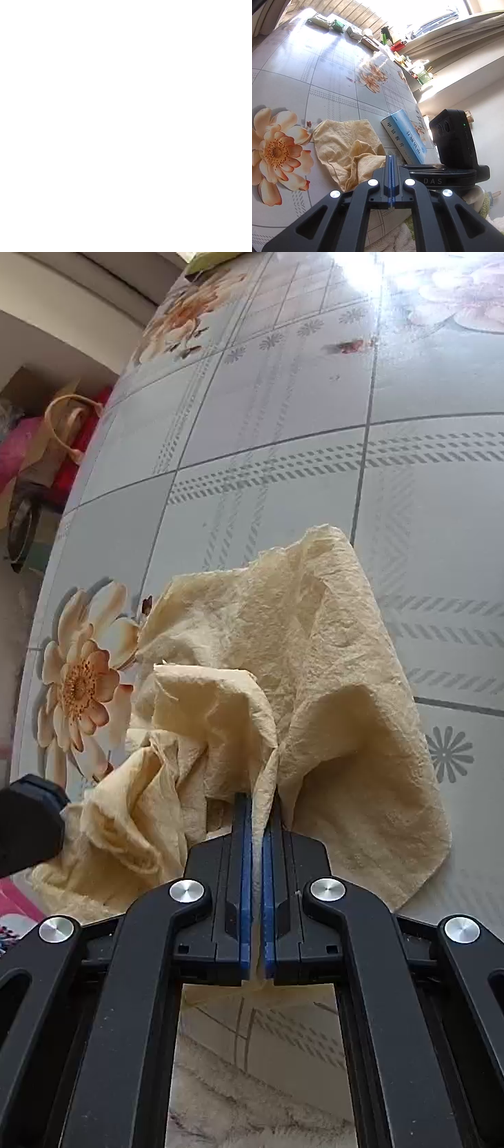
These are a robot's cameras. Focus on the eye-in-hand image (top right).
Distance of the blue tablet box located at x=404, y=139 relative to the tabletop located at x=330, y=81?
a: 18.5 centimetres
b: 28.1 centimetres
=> a: 18.5 centimetres
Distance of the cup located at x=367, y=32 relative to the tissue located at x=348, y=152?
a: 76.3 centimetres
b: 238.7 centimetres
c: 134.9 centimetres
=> a: 76.3 centimetres
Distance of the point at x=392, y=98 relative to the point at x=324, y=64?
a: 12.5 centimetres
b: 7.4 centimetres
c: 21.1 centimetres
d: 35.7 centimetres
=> c: 21.1 centimetres
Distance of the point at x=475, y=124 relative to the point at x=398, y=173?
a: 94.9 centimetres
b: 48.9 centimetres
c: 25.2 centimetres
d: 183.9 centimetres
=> d: 183.9 centimetres
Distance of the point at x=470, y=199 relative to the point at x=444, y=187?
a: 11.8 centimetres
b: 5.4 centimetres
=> b: 5.4 centimetres
